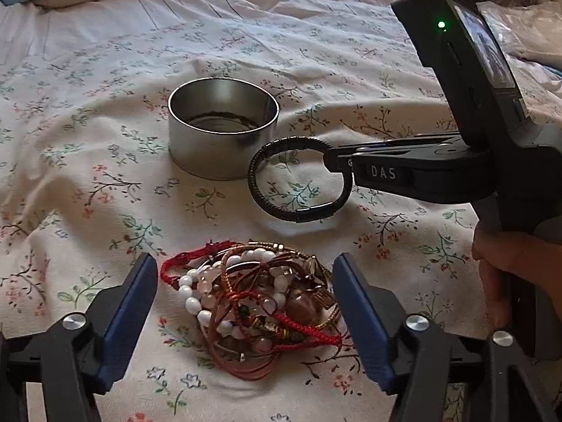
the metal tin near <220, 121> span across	9.0 cm
